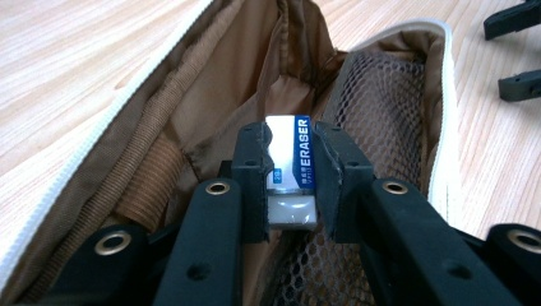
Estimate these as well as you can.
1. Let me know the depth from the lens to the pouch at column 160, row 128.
Maybe 83 mm.
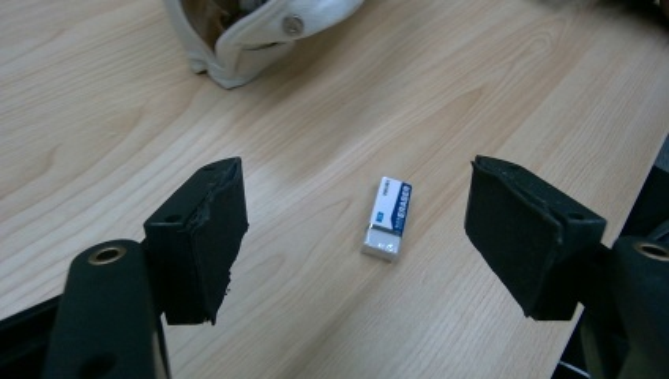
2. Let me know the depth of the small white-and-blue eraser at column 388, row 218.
Maybe 176 mm.
